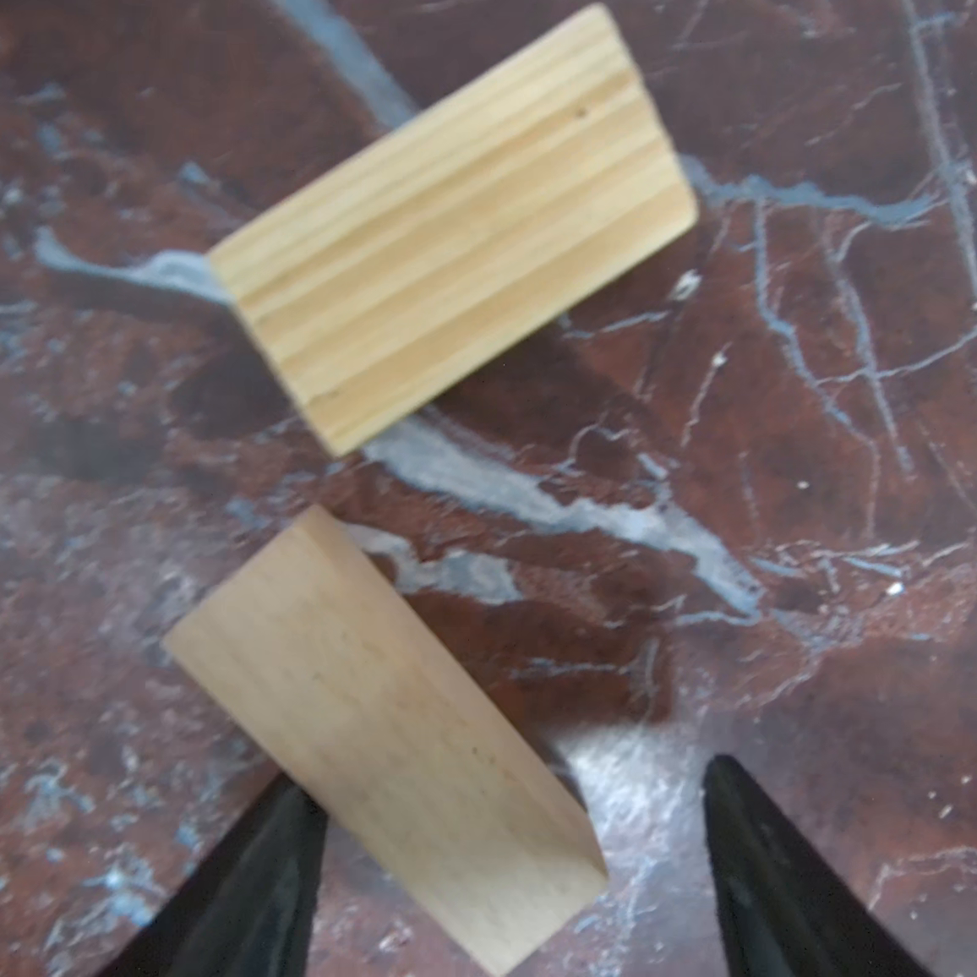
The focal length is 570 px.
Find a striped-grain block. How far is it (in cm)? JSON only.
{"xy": [450, 226], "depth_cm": 7.6}
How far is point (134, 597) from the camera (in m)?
0.091
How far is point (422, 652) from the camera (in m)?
0.086
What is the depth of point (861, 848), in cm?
11.8
